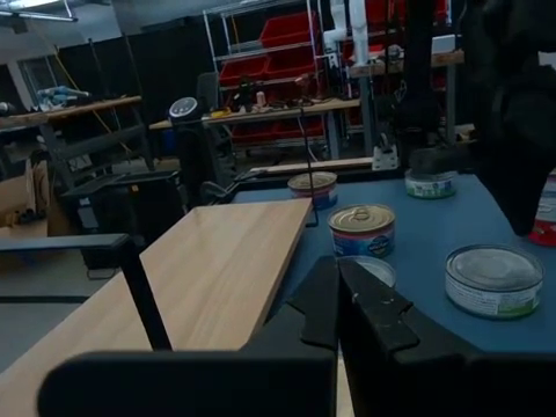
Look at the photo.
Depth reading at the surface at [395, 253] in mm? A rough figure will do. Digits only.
449
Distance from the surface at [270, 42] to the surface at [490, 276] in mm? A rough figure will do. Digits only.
3620
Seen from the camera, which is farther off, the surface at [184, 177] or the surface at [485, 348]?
surface at [184, 177]
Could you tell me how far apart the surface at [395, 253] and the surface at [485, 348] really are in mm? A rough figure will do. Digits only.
174
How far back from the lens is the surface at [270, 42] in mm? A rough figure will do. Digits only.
3549
